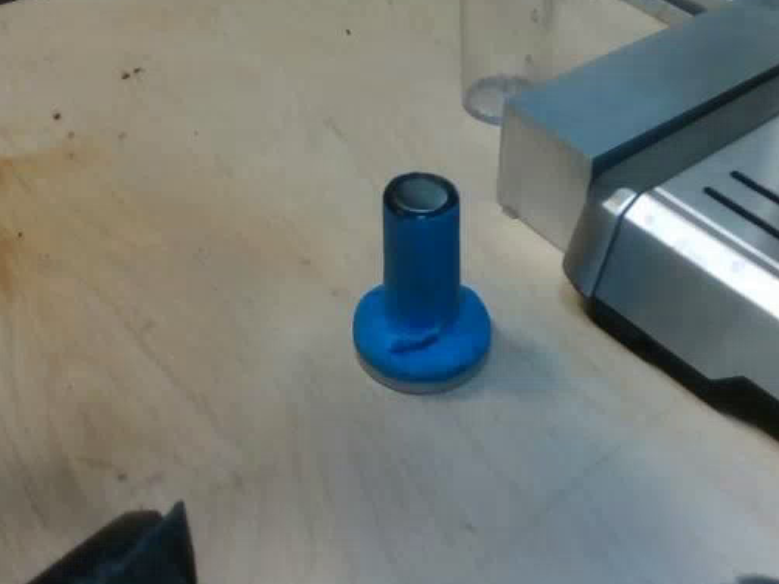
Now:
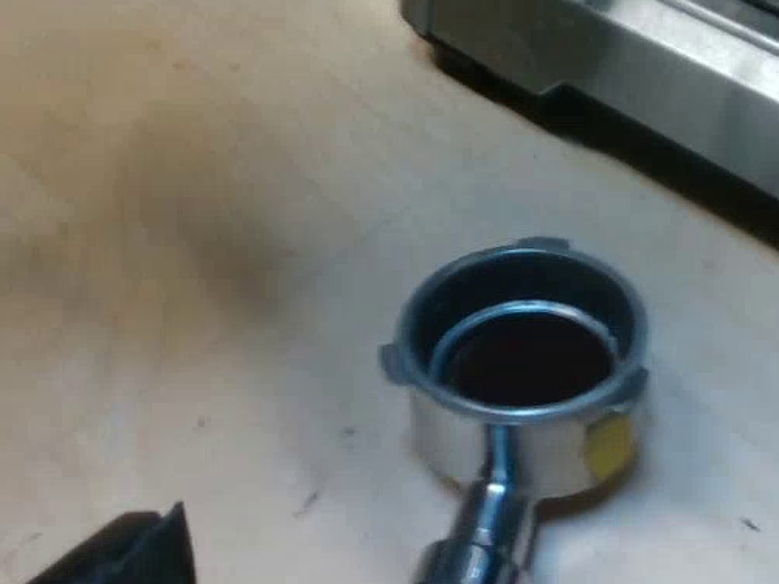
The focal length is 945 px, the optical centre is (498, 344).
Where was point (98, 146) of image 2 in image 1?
[264, 381]
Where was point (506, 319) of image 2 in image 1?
out of view
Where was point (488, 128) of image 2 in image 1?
[647, 394]
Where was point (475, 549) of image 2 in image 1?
out of view
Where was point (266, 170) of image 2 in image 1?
[434, 423]
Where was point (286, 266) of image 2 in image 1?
[466, 542]
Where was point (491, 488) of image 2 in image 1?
out of view
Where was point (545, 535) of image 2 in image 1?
out of view
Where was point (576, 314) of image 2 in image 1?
out of view
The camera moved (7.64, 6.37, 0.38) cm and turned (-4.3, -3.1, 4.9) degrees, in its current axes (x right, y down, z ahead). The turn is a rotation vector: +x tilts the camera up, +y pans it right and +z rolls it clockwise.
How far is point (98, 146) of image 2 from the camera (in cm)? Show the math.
Same point in image 1: (264, 381)
Lens distortion: small
With the camera's turn undone = (264, 381) rotated by (4.3, 3.1, -4.9) degrees = (319, 328)
Shift in x = 319 - 98 = 221 px
Pixels from centre = 319 - 498 = -179 px
Depth = (focal length * move right - pixels from centre * move ahead) / shift = (945 * 7.64 - (-179) * 0.38) / 221 = (7219.8 - (-68.02)) / 221 = 7287.82 / 221 = 33.0 cm
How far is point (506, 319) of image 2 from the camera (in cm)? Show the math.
Same point in image 1: out of view, so can't triangulate
Depth by eye ≈ 24.7 cm
